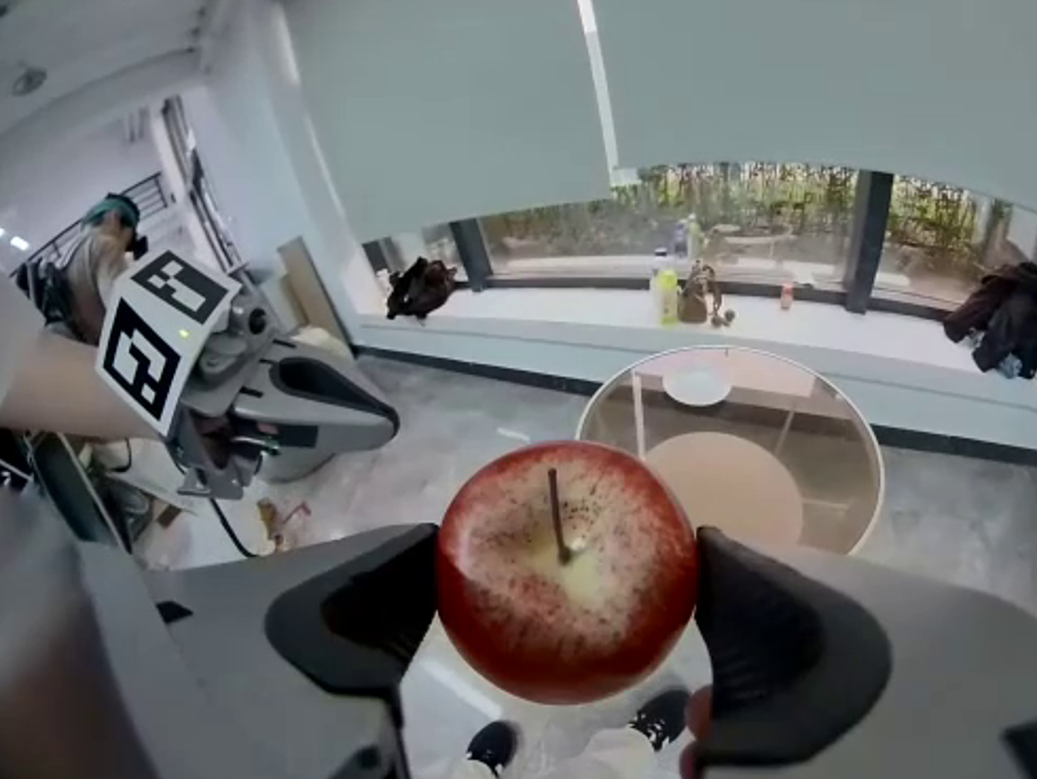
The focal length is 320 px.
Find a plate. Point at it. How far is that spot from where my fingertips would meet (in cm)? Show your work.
Where the fingertips would meet: at (539, 520), depth ≈ 10.7 cm
Plate: at (695, 384), depth ≈ 75.2 cm
Ahead = object depth - fingertip depth = 75.2 - 10.7 = 64.5 cm
Right of the fingertips ≈ 34.1 cm
Down from the fingertips ≈ -1.9 cm
Straight-line distance = √(ahead² + right² + down²) = √(64.5² + 34.1² + (-1.9)²) = 73.0 cm
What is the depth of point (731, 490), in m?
0.56
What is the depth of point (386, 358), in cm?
232.5
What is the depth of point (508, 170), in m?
1.20
